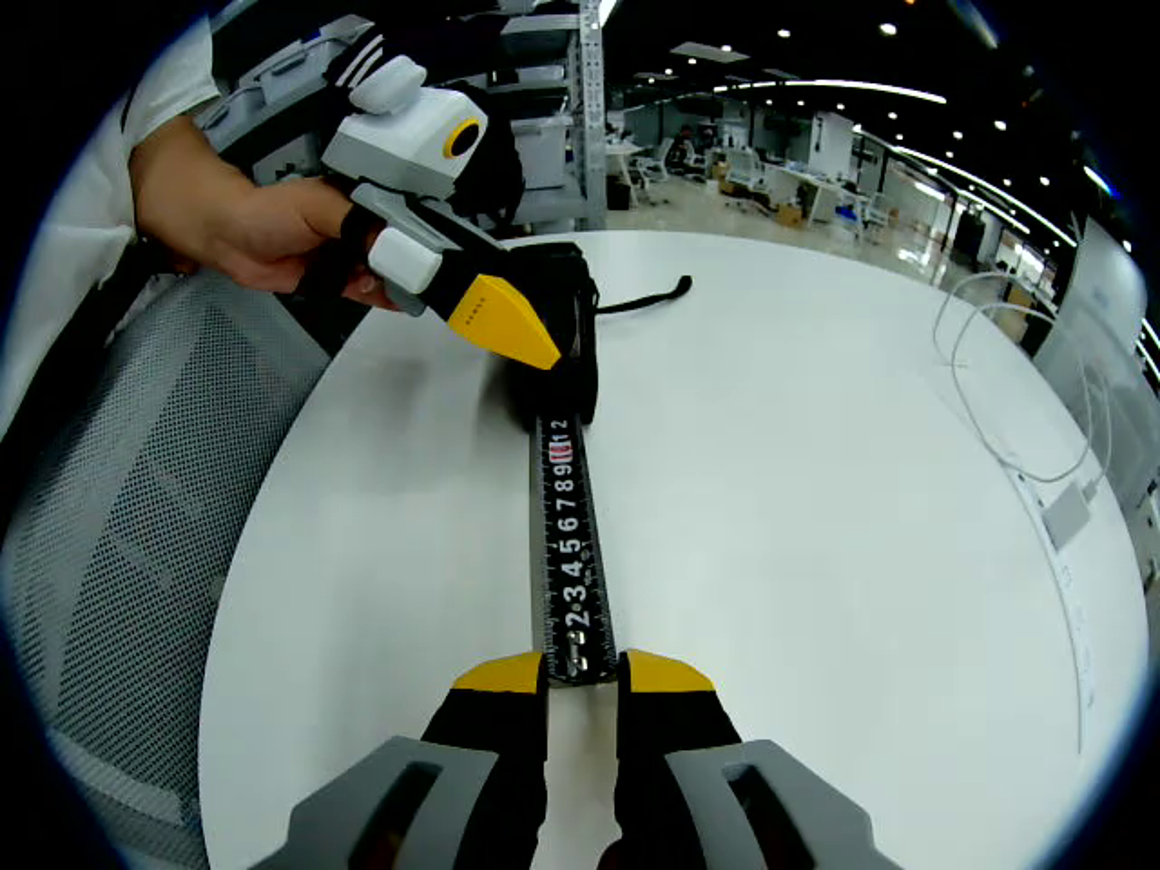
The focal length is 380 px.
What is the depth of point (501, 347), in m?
0.161
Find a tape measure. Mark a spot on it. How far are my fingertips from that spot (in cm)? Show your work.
Where the fingertips would meet: pixel (597, 635), depth ≈ 12.5 cm
Tape measure: pixel (577, 642), depth ≈ 11.2 cm
Forward = object depth − fingertip depth = 11.2 − 12.5 = -1.3 cm
Right of the fingertips ≈ -0.7 cm
Down from the fingertips ≈ -0.4 cm
Total distance = √(forward² + right² + down²) = √((-1.3)² + (-0.7)² + (-0.4)²) = 1.5 cm
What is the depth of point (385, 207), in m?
0.130
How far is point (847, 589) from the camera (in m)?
0.139
